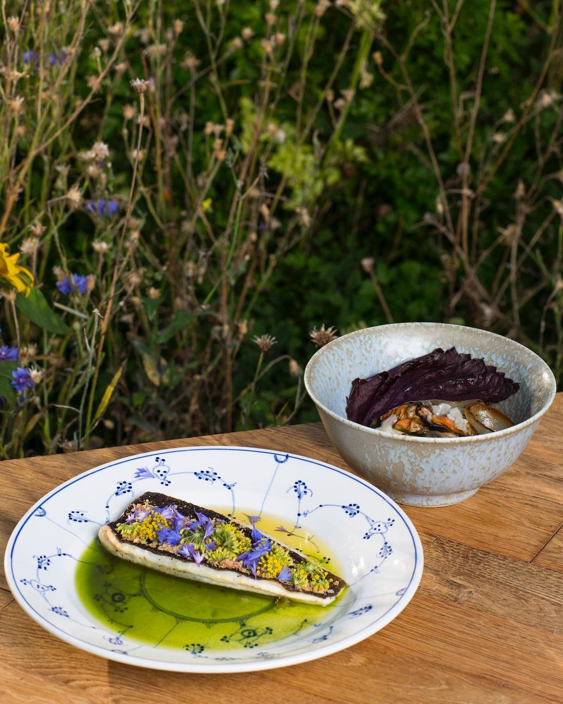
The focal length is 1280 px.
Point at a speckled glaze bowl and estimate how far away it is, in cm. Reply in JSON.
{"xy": [425, 456], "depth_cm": 80.5}
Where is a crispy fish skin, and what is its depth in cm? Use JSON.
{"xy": [203, 570], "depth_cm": 77.3}
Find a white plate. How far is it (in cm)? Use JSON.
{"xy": [224, 486], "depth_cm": 86.1}
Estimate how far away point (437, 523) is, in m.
0.847
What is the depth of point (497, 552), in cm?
82.5
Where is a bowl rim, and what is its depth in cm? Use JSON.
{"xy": [419, 438], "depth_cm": 79.7}
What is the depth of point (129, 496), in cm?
83.8
